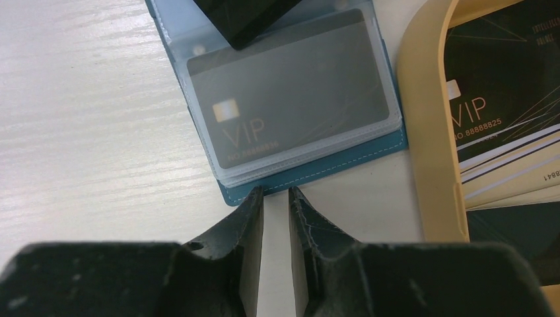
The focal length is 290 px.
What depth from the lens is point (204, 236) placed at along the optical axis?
0.084 m

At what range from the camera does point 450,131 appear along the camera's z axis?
11.0 centimetres

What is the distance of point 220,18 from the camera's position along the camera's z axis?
12.1 centimetres

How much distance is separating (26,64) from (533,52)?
24.0 centimetres

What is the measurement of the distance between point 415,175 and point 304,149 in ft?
0.203

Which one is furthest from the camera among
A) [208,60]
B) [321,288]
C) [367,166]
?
[367,166]

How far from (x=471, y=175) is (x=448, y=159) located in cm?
4.1

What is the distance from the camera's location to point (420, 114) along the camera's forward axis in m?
0.127

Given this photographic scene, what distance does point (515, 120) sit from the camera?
0.136m

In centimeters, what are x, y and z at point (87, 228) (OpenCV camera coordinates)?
(-10.4, 3.7, 15.3)

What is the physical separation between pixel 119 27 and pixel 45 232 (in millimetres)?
115

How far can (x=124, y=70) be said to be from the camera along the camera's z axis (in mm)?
139

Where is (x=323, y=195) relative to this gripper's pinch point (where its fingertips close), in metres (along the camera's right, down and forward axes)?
(0.027, 0.003, 0.009)

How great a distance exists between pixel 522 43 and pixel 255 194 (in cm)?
14.2

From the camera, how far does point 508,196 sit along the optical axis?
147 mm

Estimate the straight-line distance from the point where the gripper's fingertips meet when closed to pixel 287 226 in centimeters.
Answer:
2.5

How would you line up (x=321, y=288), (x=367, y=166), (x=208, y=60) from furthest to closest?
1. (x=367, y=166)
2. (x=208, y=60)
3. (x=321, y=288)

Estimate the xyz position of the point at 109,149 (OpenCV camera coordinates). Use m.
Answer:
(-0.087, -0.005, 0.146)

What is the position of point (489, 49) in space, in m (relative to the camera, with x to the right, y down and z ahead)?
(0.098, -0.052, 0.132)

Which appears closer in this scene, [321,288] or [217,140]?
[321,288]

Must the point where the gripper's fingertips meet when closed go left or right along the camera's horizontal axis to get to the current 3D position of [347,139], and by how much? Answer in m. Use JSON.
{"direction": "right", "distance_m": 0.035}

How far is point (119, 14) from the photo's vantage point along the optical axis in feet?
0.441

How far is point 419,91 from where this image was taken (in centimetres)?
12.4

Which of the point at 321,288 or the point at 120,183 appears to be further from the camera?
the point at 120,183

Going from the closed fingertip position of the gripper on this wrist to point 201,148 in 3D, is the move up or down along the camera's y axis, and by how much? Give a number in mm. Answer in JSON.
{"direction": "up", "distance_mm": 22}

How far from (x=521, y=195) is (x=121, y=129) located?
0.683ft

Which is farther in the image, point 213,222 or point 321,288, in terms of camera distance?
point 213,222
